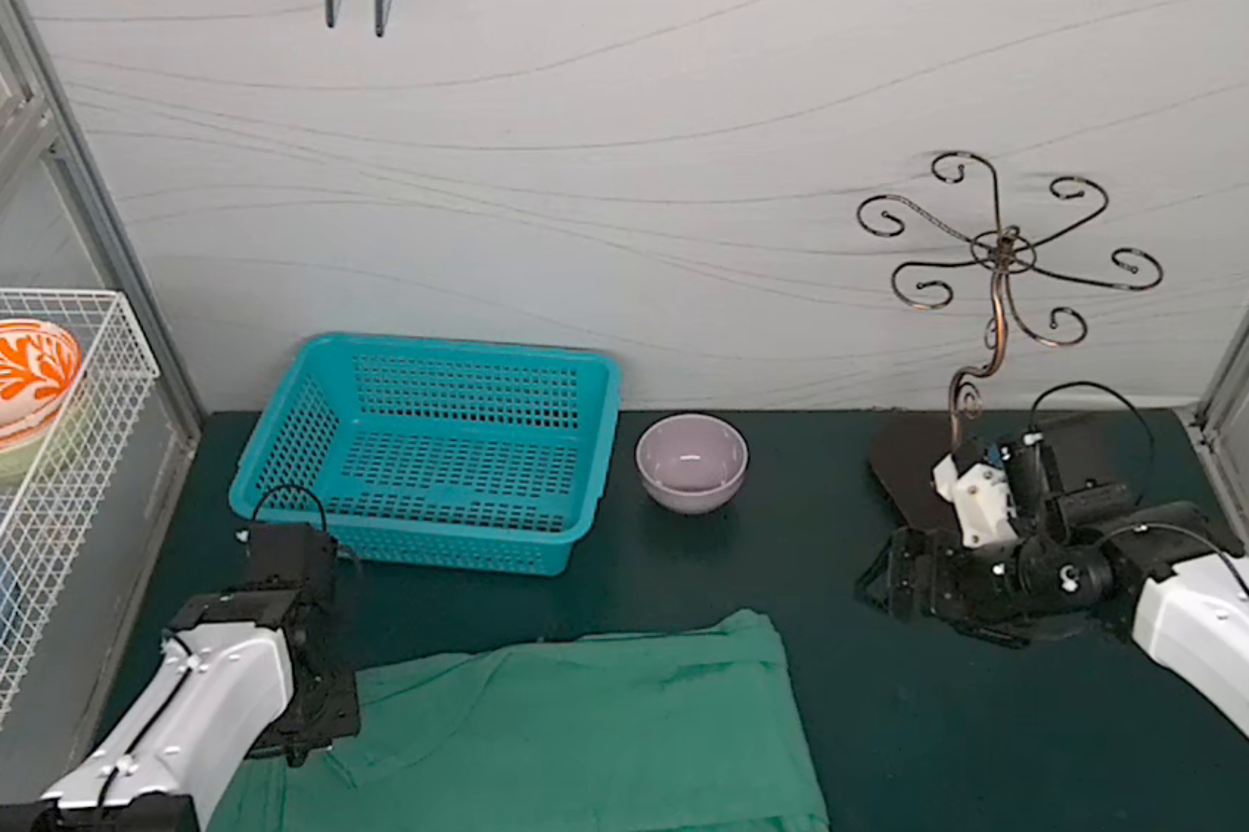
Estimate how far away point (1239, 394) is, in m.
1.213
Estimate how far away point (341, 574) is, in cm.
77.0
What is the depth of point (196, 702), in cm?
55.3
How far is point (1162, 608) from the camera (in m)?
0.583
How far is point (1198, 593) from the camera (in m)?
0.574
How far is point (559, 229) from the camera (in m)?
1.099
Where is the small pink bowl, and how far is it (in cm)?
(690, 462), 114.5 cm
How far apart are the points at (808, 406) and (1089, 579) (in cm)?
64.8
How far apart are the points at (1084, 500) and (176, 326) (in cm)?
94.2
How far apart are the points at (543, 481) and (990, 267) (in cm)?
51.3
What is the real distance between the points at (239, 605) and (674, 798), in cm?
40.9
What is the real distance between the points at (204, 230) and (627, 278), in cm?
42.5
